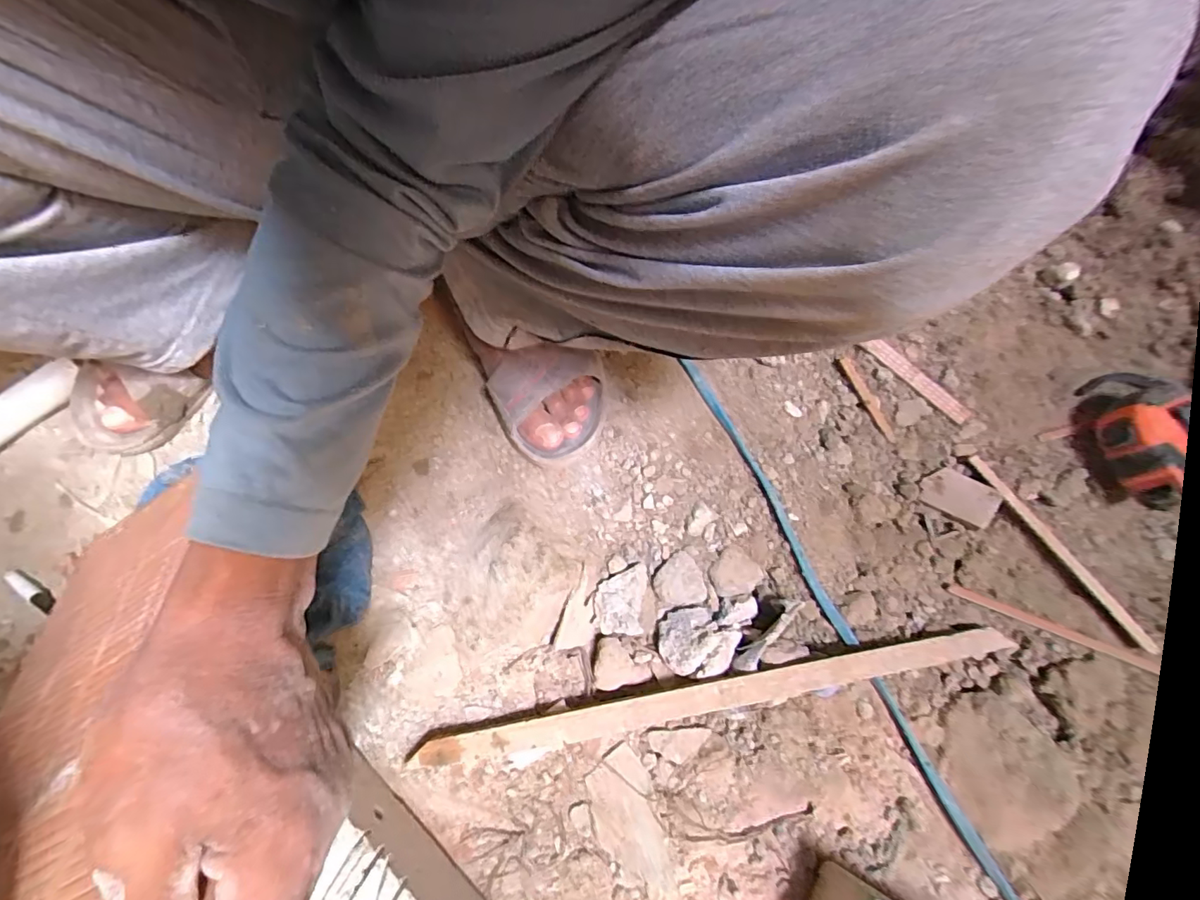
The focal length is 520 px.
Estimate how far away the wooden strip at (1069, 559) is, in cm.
42.1
